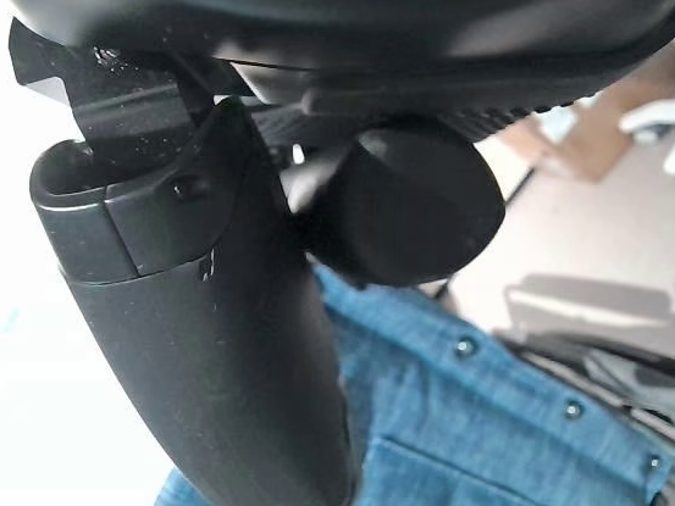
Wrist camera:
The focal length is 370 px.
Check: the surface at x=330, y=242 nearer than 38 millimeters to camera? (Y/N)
N
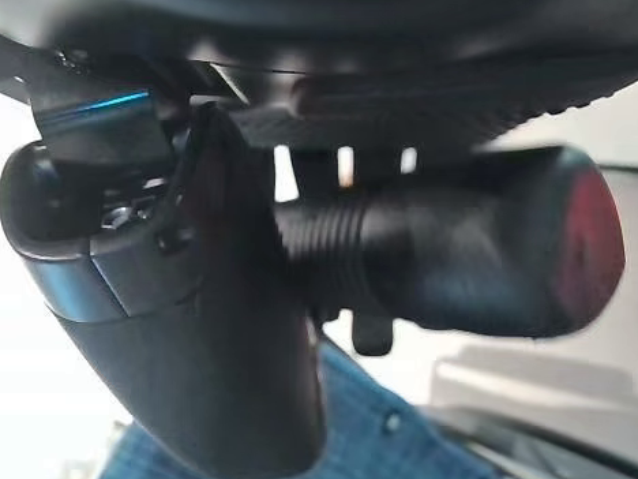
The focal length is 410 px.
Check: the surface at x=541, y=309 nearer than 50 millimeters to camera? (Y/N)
N
